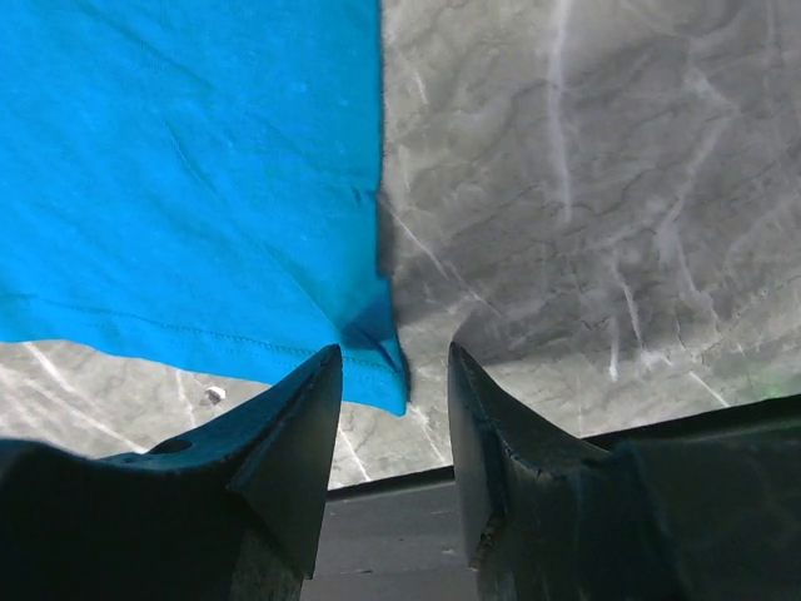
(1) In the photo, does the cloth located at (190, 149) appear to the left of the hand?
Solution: yes
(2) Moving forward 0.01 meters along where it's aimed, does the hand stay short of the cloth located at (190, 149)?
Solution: yes
